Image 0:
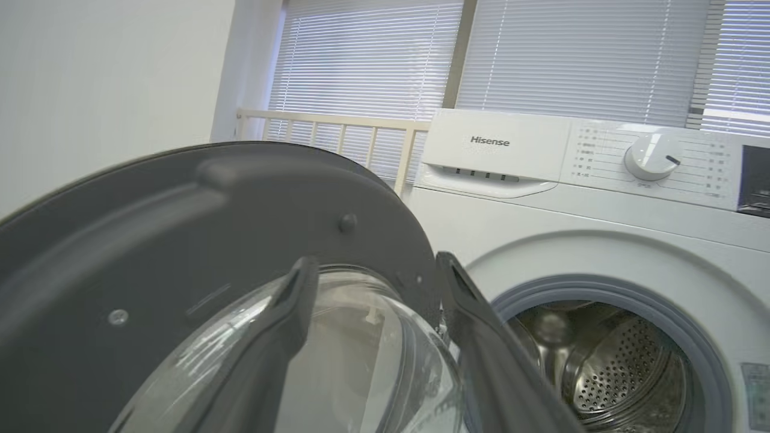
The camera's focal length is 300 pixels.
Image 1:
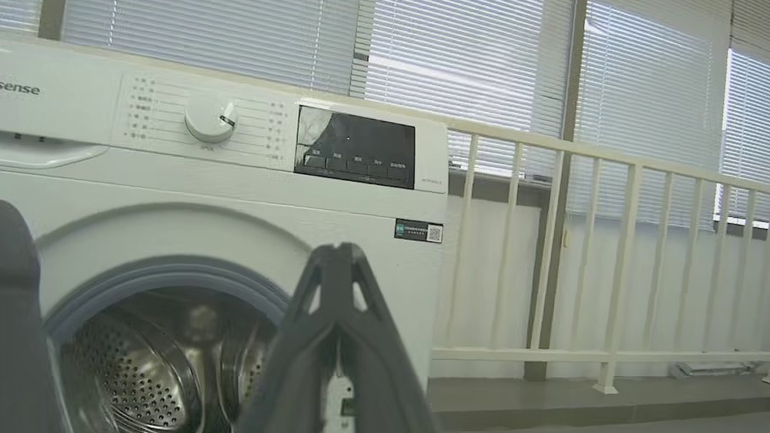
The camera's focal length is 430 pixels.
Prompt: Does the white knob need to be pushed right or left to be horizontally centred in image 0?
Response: left

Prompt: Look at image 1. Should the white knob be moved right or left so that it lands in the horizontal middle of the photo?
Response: right

